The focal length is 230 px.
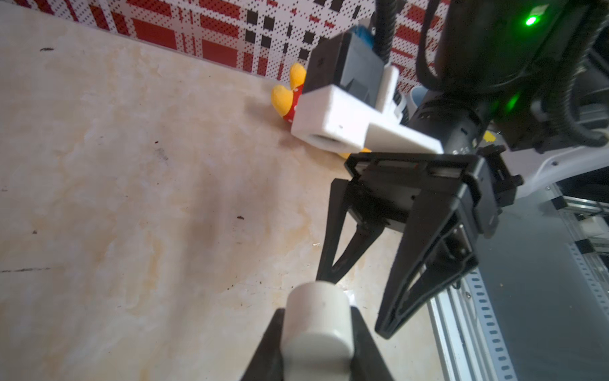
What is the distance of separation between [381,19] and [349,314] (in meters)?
0.127

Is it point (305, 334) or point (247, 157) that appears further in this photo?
point (247, 157)

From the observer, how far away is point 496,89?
0.146m

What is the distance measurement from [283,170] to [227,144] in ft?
0.306

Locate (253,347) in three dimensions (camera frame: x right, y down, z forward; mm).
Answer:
(-55, 162, 254)

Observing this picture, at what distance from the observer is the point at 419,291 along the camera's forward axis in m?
0.137

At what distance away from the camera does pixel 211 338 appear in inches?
9.73

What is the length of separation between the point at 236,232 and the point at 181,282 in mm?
79

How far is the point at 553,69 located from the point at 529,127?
3.9cm

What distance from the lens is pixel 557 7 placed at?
0.112m

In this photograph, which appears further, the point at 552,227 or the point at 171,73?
the point at 552,227

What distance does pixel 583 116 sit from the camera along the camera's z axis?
14.7cm

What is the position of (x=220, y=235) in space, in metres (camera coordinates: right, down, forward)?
(-0.106, 0.054, 0.296)

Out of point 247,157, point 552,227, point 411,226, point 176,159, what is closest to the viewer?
point 411,226

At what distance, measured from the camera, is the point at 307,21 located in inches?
16.99

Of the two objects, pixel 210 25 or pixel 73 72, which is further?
pixel 210 25

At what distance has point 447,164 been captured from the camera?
131 millimetres

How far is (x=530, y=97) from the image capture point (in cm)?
15.9

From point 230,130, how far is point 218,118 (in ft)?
0.090

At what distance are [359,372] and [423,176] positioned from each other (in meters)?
0.107

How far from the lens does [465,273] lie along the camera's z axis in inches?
5.50

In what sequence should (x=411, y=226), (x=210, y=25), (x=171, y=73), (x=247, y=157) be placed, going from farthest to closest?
(x=210, y=25) > (x=171, y=73) > (x=247, y=157) > (x=411, y=226)

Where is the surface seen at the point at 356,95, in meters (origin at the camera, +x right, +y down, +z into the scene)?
(0.026, -0.043, 0.109)
